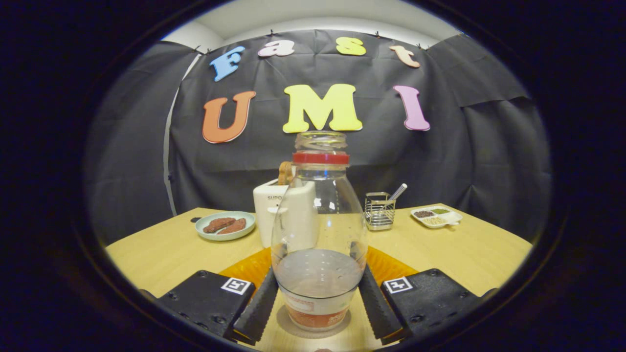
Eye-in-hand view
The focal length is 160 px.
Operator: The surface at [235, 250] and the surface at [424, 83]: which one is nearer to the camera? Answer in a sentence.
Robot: Of the surface at [424, 83] and the surface at [235, 250], the one nearer the lens is the surface at [235, 250].
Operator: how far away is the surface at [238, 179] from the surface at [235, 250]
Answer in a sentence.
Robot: The surface at [238, 179] lies at a distance from the surface at [235, 250] of about 438 mm.
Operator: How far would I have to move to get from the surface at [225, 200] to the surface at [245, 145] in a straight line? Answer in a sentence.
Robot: The surface at [225, 200] and the surface at [245, 145] sit about 302 mm from each other.
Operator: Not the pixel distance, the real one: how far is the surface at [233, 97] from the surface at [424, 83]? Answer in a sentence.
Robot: The segment joining the surface at [233, 97] and the surface at [424, 83] has a length of 1061 mm.
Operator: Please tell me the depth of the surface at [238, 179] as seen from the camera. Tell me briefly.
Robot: The depth of the surface at [238, 179] is 650 mm.
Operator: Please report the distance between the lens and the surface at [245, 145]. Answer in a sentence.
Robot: In this image, the depth of the surface at [245, 145] is roughly 641 mm.
